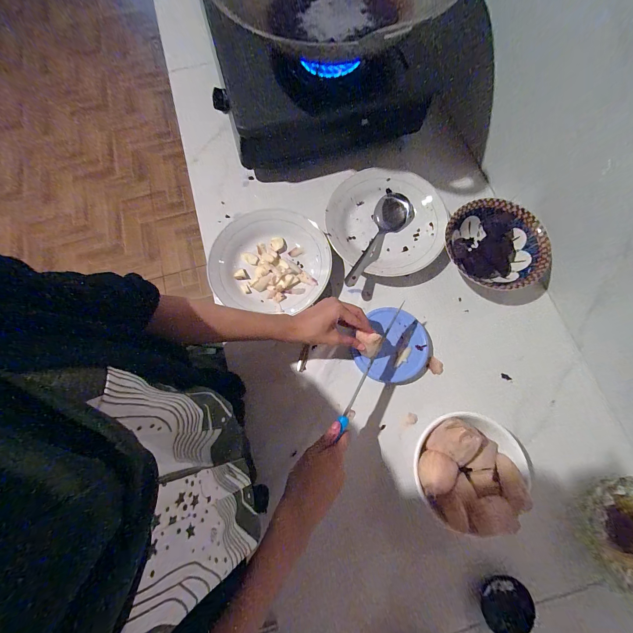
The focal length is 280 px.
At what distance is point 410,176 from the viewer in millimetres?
525

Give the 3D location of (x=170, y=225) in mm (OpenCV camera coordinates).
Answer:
(-699, -434, 1322)

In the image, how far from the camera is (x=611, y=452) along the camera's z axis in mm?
409

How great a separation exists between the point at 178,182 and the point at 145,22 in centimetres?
52.0

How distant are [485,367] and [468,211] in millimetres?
278

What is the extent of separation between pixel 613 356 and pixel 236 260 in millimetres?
643

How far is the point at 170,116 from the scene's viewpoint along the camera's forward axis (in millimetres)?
1352

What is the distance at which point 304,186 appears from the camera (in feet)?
1.883

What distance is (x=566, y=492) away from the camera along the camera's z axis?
40.3 centimetres

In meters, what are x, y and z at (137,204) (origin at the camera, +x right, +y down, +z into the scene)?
(-0.862, -0.542, 1.330)

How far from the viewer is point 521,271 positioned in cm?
47.6

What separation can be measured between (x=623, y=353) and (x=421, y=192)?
16.43 inches

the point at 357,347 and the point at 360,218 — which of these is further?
the point at 360,218

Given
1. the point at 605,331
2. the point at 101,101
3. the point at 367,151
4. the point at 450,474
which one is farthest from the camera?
the point at 101,101

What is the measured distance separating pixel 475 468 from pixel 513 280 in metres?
0.306

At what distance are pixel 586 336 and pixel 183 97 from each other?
109.5 cm

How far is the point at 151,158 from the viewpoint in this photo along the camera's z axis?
130.0cm

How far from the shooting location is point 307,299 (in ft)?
1.612

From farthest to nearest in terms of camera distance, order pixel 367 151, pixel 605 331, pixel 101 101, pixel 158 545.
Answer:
pixel 101 101, pixel 367 151, pixel 605 331, pixel 158 545

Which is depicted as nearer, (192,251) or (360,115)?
(360,115)

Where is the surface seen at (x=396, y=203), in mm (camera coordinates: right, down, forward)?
(151, -215, 522)

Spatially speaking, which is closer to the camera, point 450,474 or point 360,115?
point 450,474

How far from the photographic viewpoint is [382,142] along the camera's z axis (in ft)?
1.893
